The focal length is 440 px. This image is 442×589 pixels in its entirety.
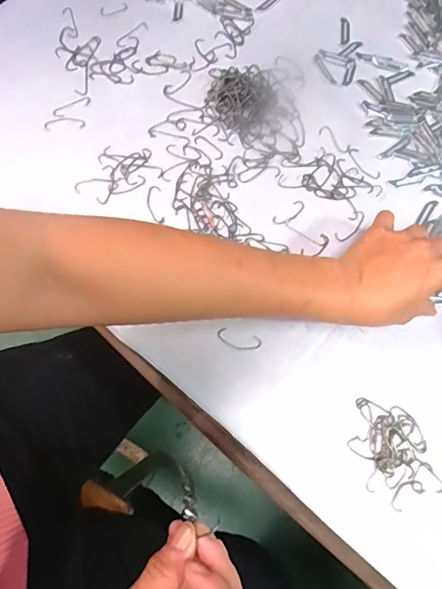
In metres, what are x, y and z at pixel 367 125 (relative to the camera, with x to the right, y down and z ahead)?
(0.151, -0.175, 0.454)

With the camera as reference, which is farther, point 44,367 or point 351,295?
point 44,367

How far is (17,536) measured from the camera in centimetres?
31.5

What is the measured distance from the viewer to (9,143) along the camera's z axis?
422mm

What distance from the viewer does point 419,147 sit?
0.449 meters

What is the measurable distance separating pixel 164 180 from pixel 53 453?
0.923 ft

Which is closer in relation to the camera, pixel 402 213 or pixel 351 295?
pixel 351 295

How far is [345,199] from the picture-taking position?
16.83 inches

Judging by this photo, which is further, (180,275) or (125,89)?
(125,89)

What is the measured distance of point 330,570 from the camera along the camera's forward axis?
1.033m

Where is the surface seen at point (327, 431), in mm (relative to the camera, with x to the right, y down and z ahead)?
(88, 113, 371)

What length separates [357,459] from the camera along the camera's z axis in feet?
1.200

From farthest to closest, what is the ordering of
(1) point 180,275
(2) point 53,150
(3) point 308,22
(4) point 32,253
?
(3) point 308,22 > (2) point 53,150 > (1) point 180,275 > (4) point 32,253

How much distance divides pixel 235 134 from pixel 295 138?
0.060 m

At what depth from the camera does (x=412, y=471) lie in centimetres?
36.5

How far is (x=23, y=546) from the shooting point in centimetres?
31.4

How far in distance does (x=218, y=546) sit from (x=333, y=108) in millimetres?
408

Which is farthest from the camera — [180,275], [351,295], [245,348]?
[245,348]

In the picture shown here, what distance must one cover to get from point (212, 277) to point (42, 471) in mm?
260

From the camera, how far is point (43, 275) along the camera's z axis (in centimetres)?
24.0

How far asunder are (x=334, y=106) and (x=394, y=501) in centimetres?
37.3

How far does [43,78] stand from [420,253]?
1.296ft

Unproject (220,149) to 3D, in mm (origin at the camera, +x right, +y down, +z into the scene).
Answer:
(0, -144, 436)
